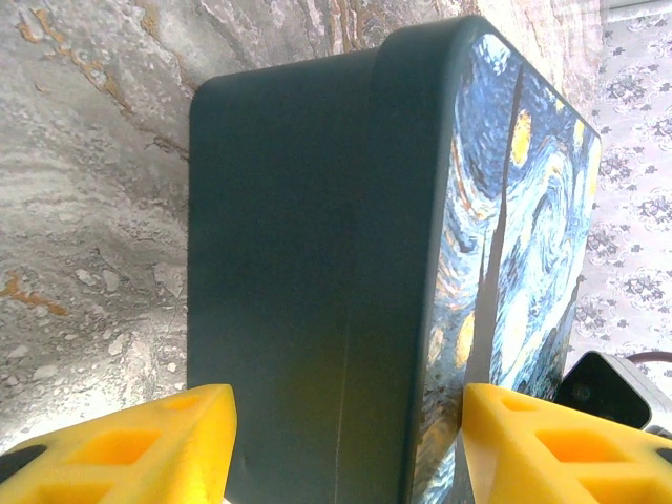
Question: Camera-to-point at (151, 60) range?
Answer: roughly 10.0 cm

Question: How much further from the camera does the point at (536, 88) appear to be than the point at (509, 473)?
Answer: roughly 2.6 cm

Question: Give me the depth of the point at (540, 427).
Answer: roughly 6.9 cm

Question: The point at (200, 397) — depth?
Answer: roughly 8.2 cm

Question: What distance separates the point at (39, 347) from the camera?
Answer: roughly 9.1 cm

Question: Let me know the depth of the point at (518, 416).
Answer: roughly 7.3 cm

